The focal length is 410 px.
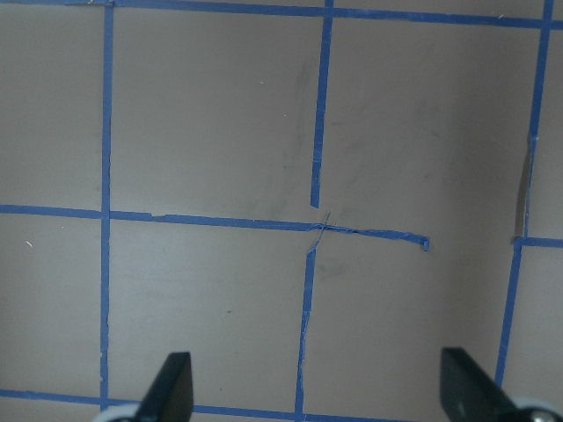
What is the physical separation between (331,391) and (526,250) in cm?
28.6

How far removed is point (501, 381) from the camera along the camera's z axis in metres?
0.49

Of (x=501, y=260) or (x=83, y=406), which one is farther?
(x=83, y=406)

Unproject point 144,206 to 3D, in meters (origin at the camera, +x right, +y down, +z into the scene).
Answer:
(-0.162, -0.007, 0.479)

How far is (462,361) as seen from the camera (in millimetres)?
132

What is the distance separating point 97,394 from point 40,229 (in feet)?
0.72

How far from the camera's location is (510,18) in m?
0.44

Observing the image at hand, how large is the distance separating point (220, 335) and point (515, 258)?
36.1 cm

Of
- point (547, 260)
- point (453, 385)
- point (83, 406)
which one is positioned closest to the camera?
point (453, 385)

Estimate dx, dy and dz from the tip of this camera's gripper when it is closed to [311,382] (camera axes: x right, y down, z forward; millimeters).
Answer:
(24, 152, 342)

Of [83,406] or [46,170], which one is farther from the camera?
[83,406]

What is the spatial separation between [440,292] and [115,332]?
0.40 m

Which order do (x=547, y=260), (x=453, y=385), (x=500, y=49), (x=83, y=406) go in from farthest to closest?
(x=83, y=406) → (x=547, y=260) → (x=500, y=49) → (x=453, y=385)

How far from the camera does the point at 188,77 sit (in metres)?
0.46

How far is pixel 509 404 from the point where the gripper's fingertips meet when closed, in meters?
0.07

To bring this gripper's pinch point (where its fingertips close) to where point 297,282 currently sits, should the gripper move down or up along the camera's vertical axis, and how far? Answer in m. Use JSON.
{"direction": "down", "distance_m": 0.026}

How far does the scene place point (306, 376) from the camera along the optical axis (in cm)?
50.2

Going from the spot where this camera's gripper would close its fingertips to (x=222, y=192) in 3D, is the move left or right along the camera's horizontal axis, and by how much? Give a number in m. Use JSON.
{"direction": "left", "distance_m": 0.082}

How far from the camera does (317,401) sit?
506mm

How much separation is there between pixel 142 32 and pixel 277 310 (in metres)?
0.35

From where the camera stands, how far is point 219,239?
482 mm

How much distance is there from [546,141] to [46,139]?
56.9 centimetres

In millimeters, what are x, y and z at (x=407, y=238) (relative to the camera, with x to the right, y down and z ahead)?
(145, 31, 474)

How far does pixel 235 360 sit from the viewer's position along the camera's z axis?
1.647 feet

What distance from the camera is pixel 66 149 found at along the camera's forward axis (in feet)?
1.55

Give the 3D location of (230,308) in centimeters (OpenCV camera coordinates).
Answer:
(-6.2, 11.6, 49.3)
